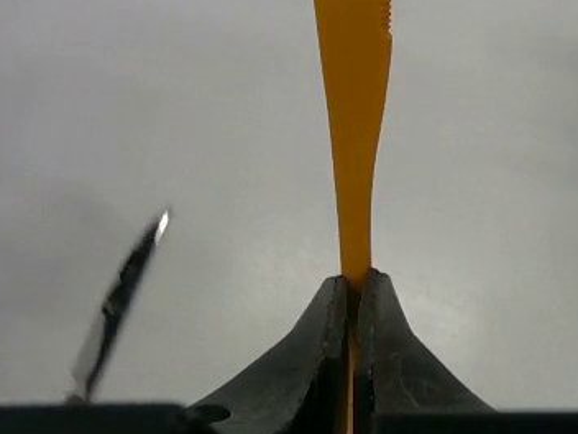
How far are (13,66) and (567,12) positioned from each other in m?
0.363

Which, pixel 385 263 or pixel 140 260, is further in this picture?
pixel 140 260

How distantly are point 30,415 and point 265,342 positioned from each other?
1.081 feet

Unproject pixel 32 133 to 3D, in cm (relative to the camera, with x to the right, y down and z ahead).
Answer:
(-16.6, -5.4, 44.8)

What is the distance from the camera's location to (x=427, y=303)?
13.30 inches

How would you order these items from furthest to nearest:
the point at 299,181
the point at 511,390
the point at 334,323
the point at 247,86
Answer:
the point at 247,86
the point at 299,181
the point at 511,390
the point at 334,323

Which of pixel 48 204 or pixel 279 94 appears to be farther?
pixel 48 204

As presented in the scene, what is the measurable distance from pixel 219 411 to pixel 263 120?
1.078 ft

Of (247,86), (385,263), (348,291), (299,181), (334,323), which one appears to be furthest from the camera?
(247,86)

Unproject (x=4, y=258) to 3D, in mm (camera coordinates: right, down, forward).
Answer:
(-175, 26, 429)

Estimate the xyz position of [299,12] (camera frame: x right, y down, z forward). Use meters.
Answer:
(0.007, -0.128, 0.408)

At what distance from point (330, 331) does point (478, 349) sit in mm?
239

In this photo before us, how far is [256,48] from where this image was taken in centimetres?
41.1

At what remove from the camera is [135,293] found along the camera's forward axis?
0.393 meters

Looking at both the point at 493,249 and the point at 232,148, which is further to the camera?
the point at 232,148

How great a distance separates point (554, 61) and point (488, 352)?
16.6cm

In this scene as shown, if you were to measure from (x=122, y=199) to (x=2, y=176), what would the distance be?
0.090 meters

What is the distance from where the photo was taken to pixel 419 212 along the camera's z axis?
352mm

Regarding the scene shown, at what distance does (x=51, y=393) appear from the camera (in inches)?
15.54

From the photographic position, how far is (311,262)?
36.5 centimetres

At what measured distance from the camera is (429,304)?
33.7 cm

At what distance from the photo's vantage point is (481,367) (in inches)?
12.63

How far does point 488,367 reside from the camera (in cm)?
32.0
